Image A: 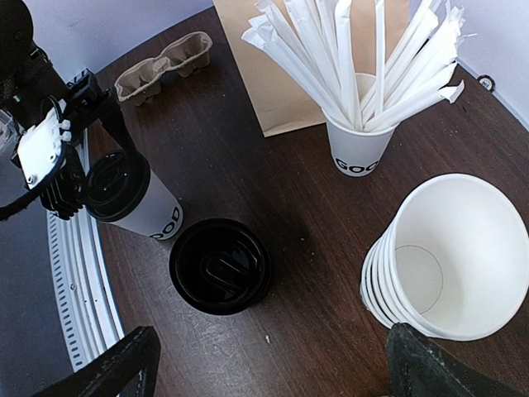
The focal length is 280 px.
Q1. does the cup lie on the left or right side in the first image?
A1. Left.

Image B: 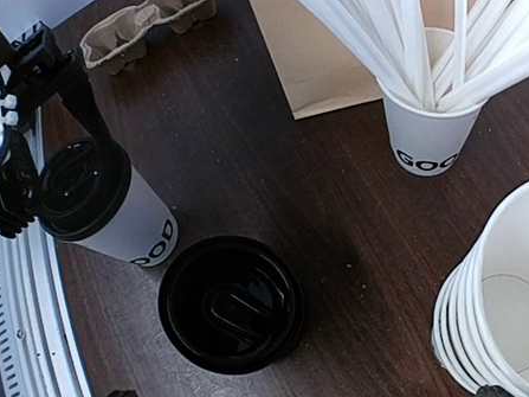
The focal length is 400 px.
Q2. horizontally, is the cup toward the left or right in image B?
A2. Left.

